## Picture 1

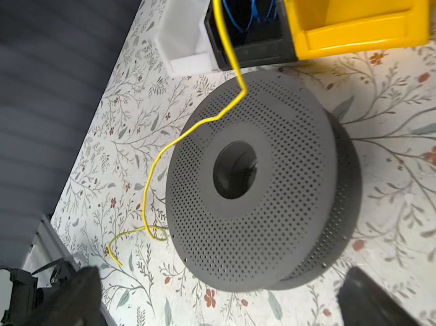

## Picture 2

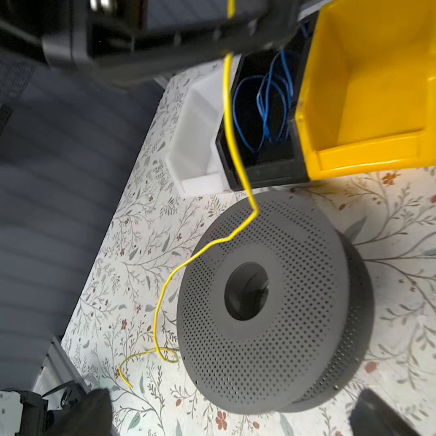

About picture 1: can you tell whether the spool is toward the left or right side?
right
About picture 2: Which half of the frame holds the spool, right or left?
right
